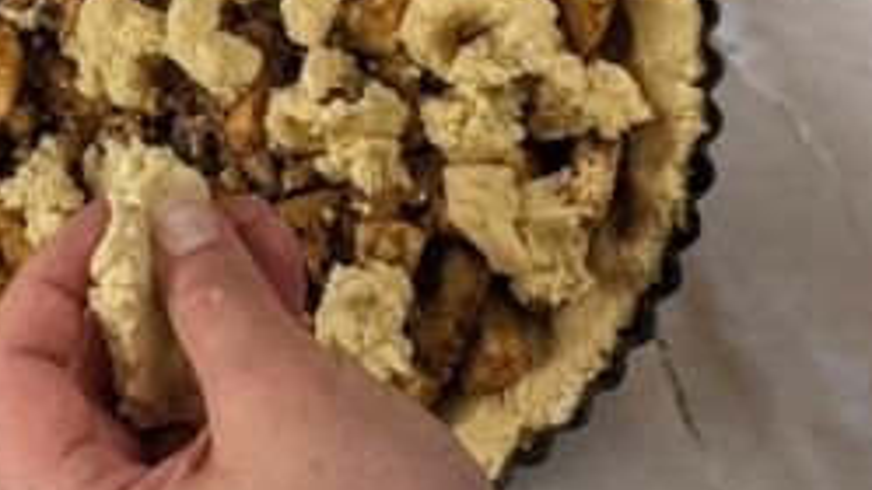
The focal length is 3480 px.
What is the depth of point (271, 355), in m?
0.720
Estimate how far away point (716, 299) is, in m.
0.947
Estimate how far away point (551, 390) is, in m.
0.860
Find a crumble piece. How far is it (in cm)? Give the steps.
Location: (138, 285)
Edge pixels: (131, 141), (152, 425)
Size in the image = sqrt((152 - 131)^2 + (425 - 141)^2) = 285 px
Actual size: about 6.2 cm
Distance = focal length * actual size / size in the image = 3480 * 6.2 / 285 = 75.7 cm
